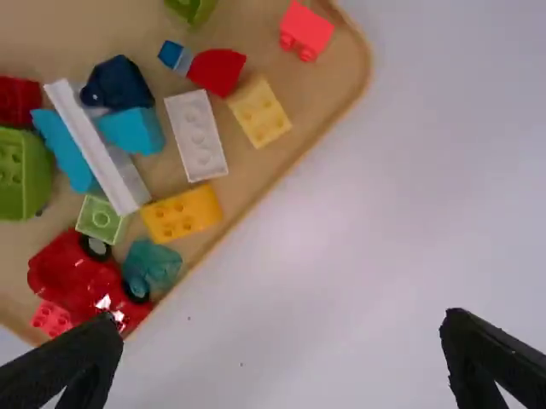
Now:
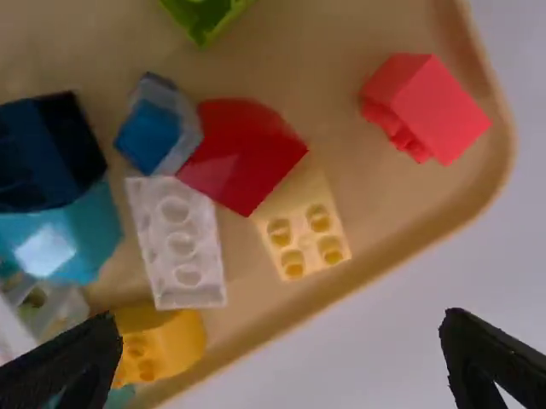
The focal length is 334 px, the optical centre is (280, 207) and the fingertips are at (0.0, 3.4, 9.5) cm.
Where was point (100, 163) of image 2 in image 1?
[151, 96]
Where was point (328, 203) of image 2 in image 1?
[269, 92]
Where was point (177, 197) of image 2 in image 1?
[191, 107]
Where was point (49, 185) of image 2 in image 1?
[131, 96]
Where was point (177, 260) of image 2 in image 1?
[196, 149]
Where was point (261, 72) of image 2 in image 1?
[225, 36]
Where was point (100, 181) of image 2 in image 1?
[152, 107]
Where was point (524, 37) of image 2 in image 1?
out of view
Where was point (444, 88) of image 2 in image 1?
[304, 14]
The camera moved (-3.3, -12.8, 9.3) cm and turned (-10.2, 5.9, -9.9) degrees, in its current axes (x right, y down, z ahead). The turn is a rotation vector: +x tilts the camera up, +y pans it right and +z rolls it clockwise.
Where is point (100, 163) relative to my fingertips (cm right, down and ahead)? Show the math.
Match in image 1: (151, 96)
Lens distortion: small
Without the rotation = (151, 96) rotated by (10.2, -5.9, 9.9) degrees = (126, -10)
Parallax in y = -10 - 163 = -173 px
Pixels from centre = -10 - 207 = -217 px
Depth = (focal length × move down - pixels from centre × move ahead) / parallax = (334 × (-12.8) - (-217) × 9.3) / (-173) = (-4275.2 - (-2018.1)) / (-173) = -2257.1 / (-173) = 13.0 cm
Right of the camera = (x - centre x) × depth / focal length = (100 - 280) × 13.0 / 334 = -7.0 cm
Down from the camera = (y - centre y) × depth / focal length = (163 - 207) × 13.0 / 334 = -1.7 cm
From the fingertips = (right, down, depth) - fingertips = (-7.0, -1.7, 13.0) - (0.0, 3.4, 9.5) = (-7.0, -5.1, 3.5) cm
Would the fingertips close on that exact spot? no
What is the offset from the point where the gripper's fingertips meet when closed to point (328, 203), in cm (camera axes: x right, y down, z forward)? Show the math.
Match in image 1: (269, 92)
Lens distortion: small
Without the rotation = (269, 92) rotated by (10.2, -5.9, 9.9) degrees = (259, 16)
Parallax in y = 16 - 203 = -187 px
Pixels from centre = 16 - 207 = -191 px
Depth = (focal length × move down - pixels from centre × move ahead) / parallax = (334 × (-12.8) - (-191) × 9.3) / (-187) = (-4275.2 - (-1776.3)) / (-187) = -2498.9 / (-187) = 13.4 cm
Right of the camera = (x - centre x) × depth / focal length = (328 - 280) × 13.4 / 334 = 1.9 cm
Down from the camera = (y - centre y) × depth / focal length = (203 - 207) × 13.4 / 334 = -0.2 cm
From the fingertips = (right, down, depth) - fingertips = (1.9, -0.2, 13.4) - (0.0, 3.4, 9.5) = (1.9, -3.6, 3.9) cm
Would the fingertips close on that exact spot? no
